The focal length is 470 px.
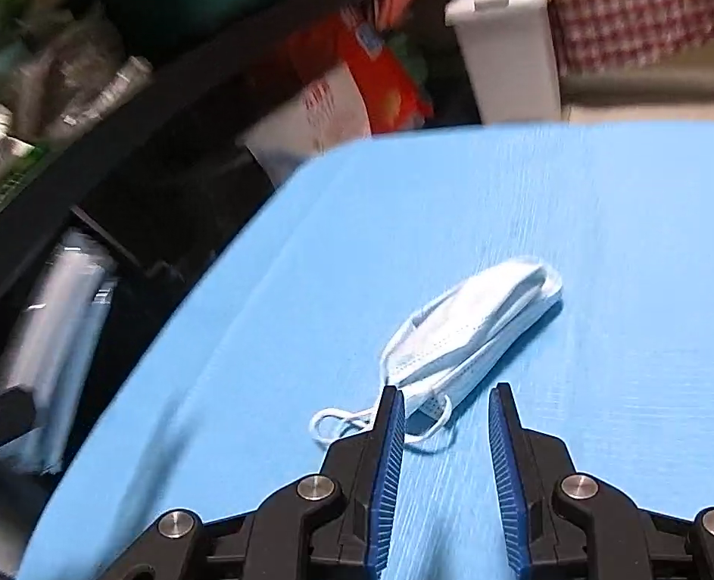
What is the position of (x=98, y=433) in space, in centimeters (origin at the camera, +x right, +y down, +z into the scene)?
(-18.9, 9.9, 28.4)

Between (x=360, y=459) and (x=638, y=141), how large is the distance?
32.2cm

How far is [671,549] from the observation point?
0.189 ft

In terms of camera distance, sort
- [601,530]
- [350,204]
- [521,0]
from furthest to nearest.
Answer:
[521,0], [350,204], [601,530]

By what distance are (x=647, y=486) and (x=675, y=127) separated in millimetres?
287

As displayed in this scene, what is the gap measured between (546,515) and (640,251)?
19.9 cm

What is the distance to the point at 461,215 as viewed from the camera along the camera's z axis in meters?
0.298

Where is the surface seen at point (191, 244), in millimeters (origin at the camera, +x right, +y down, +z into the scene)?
(-205, -54, 546)

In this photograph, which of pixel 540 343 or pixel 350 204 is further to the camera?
pixel 350 204

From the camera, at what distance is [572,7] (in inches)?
30.97

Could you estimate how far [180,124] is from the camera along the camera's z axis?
53.7 cm

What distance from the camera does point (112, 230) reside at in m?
0.465

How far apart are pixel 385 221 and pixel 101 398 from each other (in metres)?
0.339

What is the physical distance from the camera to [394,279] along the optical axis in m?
0.278

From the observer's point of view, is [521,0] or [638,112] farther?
[638,112]

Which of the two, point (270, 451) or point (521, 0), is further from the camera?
point (521, 0)

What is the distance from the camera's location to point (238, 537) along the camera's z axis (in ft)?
0.237

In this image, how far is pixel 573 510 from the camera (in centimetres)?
6.8

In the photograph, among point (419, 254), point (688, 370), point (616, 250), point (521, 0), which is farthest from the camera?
point (521, 0)

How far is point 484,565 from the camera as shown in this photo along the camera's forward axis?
0.145 meters

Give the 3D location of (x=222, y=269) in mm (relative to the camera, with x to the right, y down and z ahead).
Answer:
(-110, -16, 368)

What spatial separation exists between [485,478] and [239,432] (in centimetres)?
13.2

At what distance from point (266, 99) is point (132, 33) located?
0.696ft
